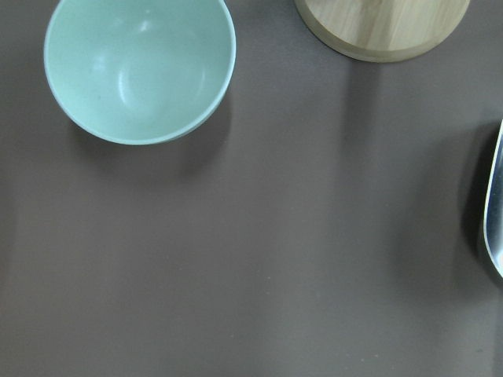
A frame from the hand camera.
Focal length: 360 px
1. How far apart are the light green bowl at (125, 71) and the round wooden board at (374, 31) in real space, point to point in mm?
approximately 207 mm
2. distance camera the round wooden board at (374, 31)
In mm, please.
approximately 294 mm
